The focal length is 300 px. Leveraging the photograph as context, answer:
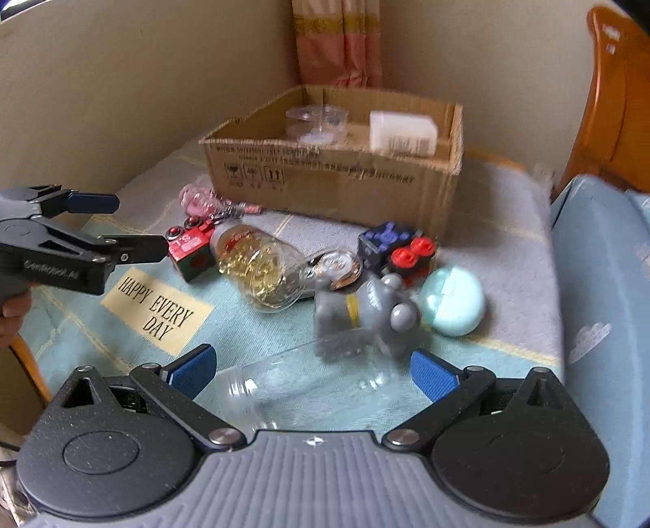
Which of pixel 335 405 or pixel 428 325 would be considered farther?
pixel 428 325

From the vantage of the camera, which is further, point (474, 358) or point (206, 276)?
point (206, 276)

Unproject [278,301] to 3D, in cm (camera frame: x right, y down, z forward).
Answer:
(-2.8, 1.6, 21.6)

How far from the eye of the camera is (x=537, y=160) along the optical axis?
839mm

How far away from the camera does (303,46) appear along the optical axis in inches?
25.73

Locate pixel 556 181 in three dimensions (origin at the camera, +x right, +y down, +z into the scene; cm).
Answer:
(90.6, -37.0, 83.3)

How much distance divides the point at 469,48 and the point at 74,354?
1.204 meters

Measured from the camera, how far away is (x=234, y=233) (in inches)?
8.74

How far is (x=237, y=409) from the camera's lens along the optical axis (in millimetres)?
180

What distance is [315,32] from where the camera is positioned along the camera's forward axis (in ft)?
1.969

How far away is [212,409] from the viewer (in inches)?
7.09

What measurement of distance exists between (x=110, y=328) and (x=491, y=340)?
32.1 centimetres

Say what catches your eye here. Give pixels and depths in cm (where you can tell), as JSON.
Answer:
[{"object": "red toy train", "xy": [188, 250], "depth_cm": 24.2}, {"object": "clear plastic bottle", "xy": [300, 385]}, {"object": "cardboard box", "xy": [336, 178], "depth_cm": 25.5}, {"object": "mint round case", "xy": [451, 303], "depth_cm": 20.1}]

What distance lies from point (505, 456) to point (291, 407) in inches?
6.12

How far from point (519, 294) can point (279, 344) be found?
0.211 meters

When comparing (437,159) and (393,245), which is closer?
(393,245)

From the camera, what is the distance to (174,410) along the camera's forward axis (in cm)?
6.5

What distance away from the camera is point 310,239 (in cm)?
28.4
